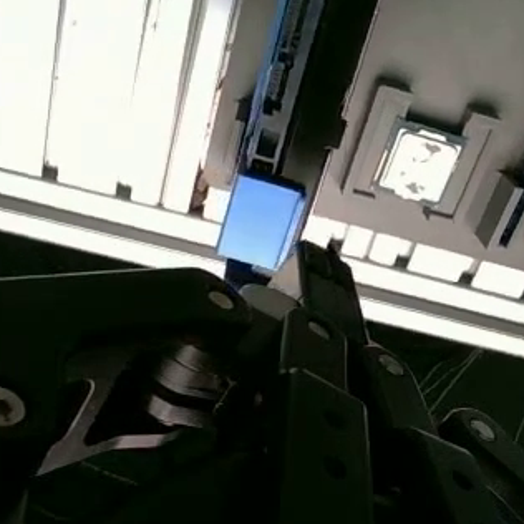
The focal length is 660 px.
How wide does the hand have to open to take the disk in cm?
2.1 cm
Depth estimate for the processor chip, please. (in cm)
32.3 cm
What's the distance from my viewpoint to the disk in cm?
19.2 cm
